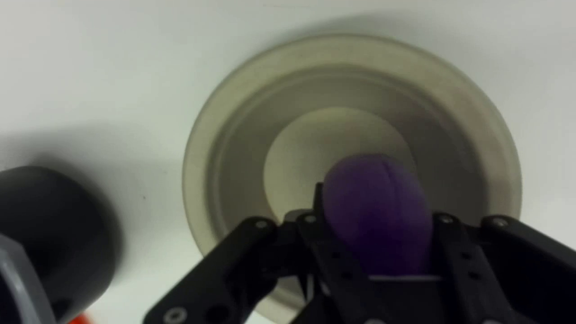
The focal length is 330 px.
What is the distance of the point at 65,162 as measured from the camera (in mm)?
217

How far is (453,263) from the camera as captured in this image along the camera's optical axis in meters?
0.094

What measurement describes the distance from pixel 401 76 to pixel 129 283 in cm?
22.6

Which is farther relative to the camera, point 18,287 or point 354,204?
point 18,287

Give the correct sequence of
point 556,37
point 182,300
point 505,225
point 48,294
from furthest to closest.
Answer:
1. point 48,294
2. point 556,37
3. point 505,225
4. point 182,300

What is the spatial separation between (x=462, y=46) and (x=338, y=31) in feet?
0.187

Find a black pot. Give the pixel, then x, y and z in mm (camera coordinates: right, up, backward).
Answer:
[50,225], at (-132, -34, -183)

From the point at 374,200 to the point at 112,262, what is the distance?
0.593 feet

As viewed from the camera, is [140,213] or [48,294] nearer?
[48,294]

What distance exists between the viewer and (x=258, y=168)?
183 mm

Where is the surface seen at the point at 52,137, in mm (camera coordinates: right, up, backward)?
(-152, 17, -213)

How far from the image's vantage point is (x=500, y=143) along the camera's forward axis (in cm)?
13.5

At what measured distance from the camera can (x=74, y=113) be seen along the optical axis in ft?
0.668

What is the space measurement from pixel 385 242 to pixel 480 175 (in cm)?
6.3

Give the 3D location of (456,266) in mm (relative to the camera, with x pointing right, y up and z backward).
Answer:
(46, -29, -92)

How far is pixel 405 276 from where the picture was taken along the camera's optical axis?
0.328 feet

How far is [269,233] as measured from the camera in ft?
0.392

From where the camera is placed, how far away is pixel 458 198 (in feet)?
0.513
